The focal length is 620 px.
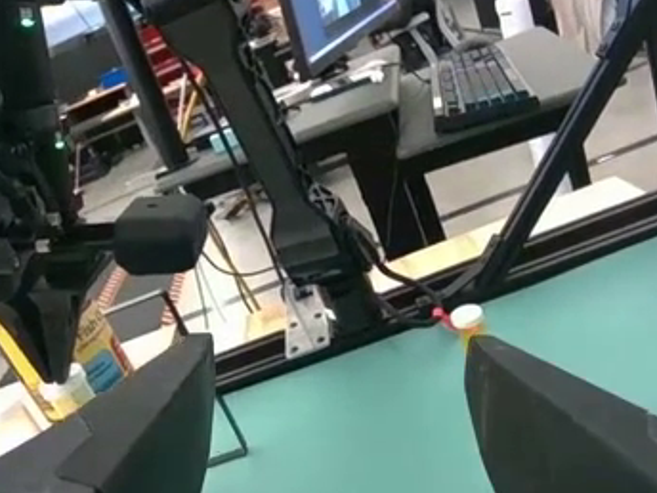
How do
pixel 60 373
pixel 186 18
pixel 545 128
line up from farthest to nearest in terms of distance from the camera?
pixel 545 128 > pixel 186 18 > pixel 60 373

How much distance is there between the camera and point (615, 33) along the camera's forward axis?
569mm

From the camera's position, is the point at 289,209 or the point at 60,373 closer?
the point at 60,373

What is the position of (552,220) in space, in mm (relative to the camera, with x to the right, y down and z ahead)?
(250, -29, 710)

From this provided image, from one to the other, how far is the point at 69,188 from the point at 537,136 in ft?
2.585

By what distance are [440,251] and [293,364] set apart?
23.6 cm

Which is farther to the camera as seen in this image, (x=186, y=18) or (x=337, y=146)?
(x=337, y=146)

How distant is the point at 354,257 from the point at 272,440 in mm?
191

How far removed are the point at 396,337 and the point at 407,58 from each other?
1024mm

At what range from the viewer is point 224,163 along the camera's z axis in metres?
1.071

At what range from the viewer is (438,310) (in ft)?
2.095

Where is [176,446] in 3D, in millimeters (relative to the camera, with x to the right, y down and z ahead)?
(-20, 26, 79)

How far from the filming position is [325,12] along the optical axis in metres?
0.971

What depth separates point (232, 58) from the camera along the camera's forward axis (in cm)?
50.0

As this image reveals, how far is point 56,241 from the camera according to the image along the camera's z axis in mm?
310

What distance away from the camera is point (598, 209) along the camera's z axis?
69.3cm

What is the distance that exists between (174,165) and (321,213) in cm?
63.8

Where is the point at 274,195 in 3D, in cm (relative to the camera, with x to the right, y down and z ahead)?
(-5.0, -4.6, 56.2)

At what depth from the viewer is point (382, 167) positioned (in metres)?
1.048

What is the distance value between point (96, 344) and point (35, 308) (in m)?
0.113

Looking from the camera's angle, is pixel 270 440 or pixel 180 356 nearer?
pixel 180 356

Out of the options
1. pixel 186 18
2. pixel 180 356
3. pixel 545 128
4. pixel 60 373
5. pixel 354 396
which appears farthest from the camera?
pixel 545 128

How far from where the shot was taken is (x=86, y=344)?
41.6cm
